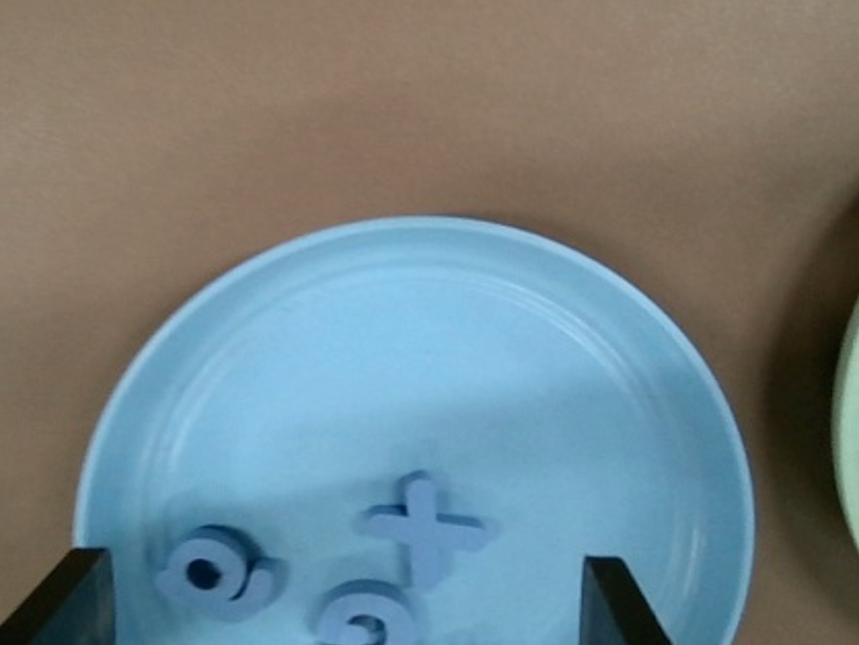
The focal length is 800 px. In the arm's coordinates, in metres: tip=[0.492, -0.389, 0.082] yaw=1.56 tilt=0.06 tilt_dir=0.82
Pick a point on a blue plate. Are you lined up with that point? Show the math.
Blue plate: pixel (459, 350)
Where the gripper would land: (354, 457)
Gap right in the image ≈ 0.033 m
Gap up in the image ≈ 0.033 m
Image right, in the arm's axes = (cos(yaw), sin(yaw)) = (cos(1.56), sin(1.56)) = (0.011, 1.000)
Image up, in the arm's axes = (-sin(yaw), cos(yaw)) = (-1.000, 0.011)
Move = gap right * image right + gap up * image up = 0.033 * (0.011, 1.000) + 0.033 * (-1.000, 0.011) = (-0.033, 0.033) m
Goal = tip + move = (0.492, -0.389) + (-0.033, 0.033) = (0.459, -0.356) m
Length of the move = sqrt((-0.033)^2 + 0.033^2) = 0.047 m
Lined up (within 0.02 m)? 0.047 >= 0.02, so no
